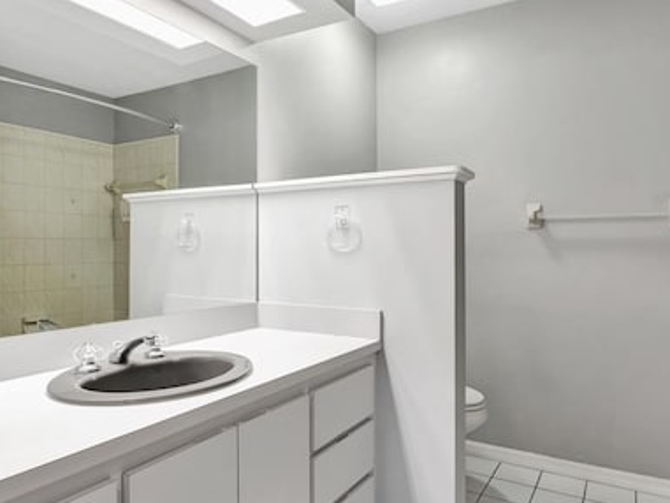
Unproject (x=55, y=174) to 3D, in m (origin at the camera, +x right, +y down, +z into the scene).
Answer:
(-0.78, -0.21, 1.37)

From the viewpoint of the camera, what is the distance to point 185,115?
69.0 inches

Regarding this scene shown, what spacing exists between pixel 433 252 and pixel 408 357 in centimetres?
38

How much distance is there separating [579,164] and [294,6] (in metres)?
1.64

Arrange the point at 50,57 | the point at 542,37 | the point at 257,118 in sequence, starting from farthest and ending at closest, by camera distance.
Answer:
the point at 542,37
the point at 257,118
the point at 50,57

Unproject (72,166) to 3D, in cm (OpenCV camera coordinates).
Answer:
(-75, -24, 142)

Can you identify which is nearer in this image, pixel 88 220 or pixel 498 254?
pixel 88 220

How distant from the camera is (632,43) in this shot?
8.10ft

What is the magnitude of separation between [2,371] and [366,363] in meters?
1.06

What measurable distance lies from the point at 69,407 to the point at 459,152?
94.4 inches

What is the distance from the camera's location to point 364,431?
1699 mm

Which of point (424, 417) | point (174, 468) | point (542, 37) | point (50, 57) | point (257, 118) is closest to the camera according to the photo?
point (174, 468)

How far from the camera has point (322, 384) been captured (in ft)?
4.92

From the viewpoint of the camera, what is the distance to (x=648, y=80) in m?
2.43

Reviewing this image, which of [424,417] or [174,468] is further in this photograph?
[424,417]

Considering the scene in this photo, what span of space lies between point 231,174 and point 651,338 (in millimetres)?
2095

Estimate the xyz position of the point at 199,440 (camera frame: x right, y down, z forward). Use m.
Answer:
(-0.29, 0.41, 1.08)

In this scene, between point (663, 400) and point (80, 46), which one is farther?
point (663, 400)

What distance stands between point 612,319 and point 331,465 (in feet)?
5.64

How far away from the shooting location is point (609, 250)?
2.50 m

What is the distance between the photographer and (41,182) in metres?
1.34

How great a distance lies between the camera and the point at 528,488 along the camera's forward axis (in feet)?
8.17

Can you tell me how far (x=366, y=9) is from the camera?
282cm
